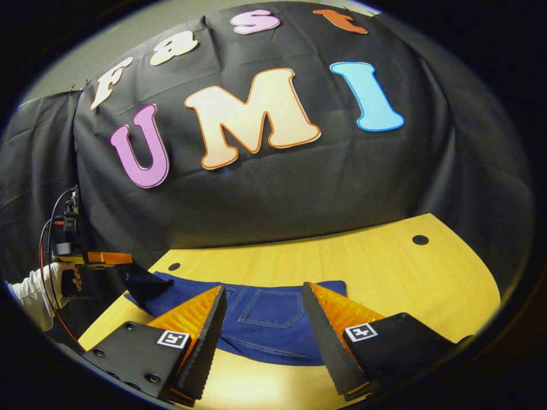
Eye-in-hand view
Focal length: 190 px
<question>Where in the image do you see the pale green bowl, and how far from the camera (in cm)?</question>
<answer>I can't find the pale green bowl in this picture.</answer>
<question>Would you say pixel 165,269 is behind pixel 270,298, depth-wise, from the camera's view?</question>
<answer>yes</answer>
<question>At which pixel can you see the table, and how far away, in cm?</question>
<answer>380,262, 39 centimetres</answer>
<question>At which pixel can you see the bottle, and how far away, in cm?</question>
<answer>I'd need a view that shows the bottle, and this one doesn't.</answer>
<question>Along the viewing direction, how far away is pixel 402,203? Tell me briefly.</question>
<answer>Close to 52 centimetres.</answer>
